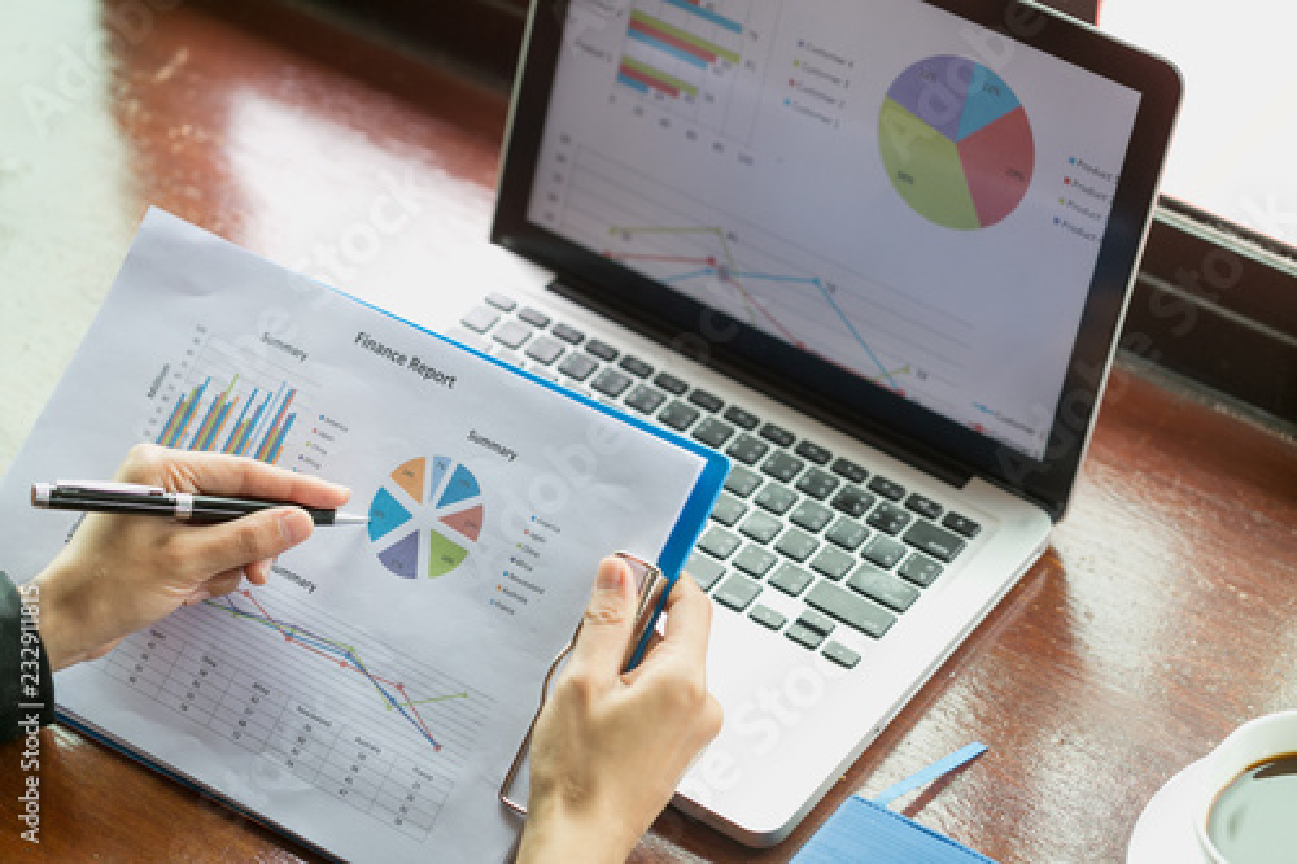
Please work out how wide the pen at pixel (164, 502) is. Answer: The real width of the pen at pixel (164, 502) is roughly 0.011 metres.
Please report the distance between the lens and the pen at pixel (164, 502). Answer: Along the camera's viewing axis, the pen at pixel (164, 502) is 1.079 metres out.
I need the length of the keyboard key at pixel (849, 608). Answer: The maximum extent of the keyboard key at pixel (849, 608) is roughly 0.041 metres.
The laptop keyboard — how long is it? Answer: Measured end to end, the laptop keyboard is approximately 0.252 metres.
How long does the pen at pixel (164, 502) measure from end to end? Answer: The real-world length of the pen at pixel (164, 502) comes to approximately 0.141 metres.
